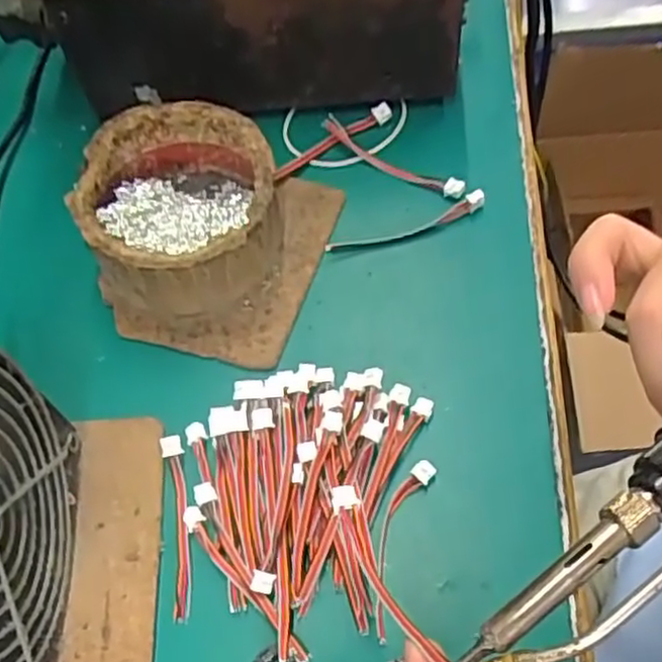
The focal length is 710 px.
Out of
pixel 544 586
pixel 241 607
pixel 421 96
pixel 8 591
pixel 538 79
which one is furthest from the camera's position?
pixel 538 79

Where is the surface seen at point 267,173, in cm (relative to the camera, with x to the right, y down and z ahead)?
(-2.6, -6.0, 31.5)

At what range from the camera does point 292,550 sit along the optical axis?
260mm

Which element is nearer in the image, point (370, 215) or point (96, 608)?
point (96, 608)

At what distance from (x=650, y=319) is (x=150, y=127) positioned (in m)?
0.233

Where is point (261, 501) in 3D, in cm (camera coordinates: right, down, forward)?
(-2.8, 6.8, 26.9)

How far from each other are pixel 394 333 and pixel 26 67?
0.818 ft

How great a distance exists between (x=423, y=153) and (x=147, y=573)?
0.777ft

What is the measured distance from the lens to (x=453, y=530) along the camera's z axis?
26.5 cm

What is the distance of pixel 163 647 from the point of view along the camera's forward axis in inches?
9.67

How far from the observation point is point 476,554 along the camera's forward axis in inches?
10.19

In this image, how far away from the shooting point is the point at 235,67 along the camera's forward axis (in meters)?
0.364

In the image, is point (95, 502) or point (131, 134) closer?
point (95, 502)

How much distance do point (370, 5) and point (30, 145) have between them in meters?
0.184

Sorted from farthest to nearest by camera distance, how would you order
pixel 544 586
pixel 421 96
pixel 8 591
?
1. pixel 421 96
2. pixel 8 591
3. pixel 544 586

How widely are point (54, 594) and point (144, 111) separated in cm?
20.6

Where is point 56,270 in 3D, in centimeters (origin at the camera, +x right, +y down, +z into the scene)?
(-13.1, -2.3, 35.6)

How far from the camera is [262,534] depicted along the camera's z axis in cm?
26.2

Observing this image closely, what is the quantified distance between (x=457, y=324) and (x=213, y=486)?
127mm

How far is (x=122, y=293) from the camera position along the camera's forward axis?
0.328 m

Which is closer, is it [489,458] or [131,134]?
[489,458]

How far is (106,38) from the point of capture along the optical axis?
1.156 ft

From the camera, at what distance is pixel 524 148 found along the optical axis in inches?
14.57
